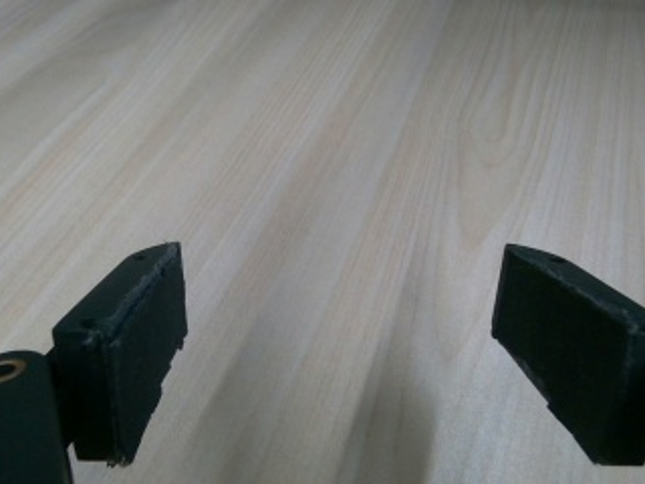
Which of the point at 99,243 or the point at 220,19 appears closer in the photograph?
the point at 99,243

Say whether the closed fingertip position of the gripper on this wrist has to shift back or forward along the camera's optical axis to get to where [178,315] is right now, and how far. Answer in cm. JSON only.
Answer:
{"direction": "back", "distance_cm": 2.3}

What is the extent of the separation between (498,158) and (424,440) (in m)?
0.112

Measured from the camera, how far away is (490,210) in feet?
0.526

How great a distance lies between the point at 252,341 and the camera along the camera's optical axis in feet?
0.416

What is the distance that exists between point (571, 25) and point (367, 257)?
0.602 ft

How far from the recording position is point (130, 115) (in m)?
0.171

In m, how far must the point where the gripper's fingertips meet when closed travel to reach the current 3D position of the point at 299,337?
0.029

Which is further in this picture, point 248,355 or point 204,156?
point 204,156

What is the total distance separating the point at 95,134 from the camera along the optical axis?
16.4cm

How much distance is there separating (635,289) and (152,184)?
0.168 meters

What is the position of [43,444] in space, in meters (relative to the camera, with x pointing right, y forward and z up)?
(-0.032, 0.048, -0.023)

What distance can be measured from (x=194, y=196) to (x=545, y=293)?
0.374ft

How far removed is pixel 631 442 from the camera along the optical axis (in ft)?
0.227

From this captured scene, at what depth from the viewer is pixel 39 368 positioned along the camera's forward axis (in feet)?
0.199

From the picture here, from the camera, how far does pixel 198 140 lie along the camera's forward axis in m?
0.167

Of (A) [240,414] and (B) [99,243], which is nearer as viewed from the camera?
(A) [240,414]

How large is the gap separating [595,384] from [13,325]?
0.144 m

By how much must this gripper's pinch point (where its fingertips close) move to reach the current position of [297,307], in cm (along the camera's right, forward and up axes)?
(-1.3, 2.1, -1.4)

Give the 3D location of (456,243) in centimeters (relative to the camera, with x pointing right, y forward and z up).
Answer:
(4.5, 15.1, 0.0)

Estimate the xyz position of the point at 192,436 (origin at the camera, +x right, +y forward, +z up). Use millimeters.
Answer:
(-34, 112, -51)

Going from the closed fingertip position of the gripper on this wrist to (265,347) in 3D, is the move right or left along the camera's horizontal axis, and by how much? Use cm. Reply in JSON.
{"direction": "left", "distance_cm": 2.2}

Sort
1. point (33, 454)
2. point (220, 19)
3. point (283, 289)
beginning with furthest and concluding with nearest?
point (220, 19) > point (283, 289) > point (33, 454)

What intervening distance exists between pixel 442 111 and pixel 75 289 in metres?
0.155

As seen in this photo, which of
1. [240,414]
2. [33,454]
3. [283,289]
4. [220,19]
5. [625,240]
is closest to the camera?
[33,454]

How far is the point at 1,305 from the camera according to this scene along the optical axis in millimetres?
125

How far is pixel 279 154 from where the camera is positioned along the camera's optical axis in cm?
16.6
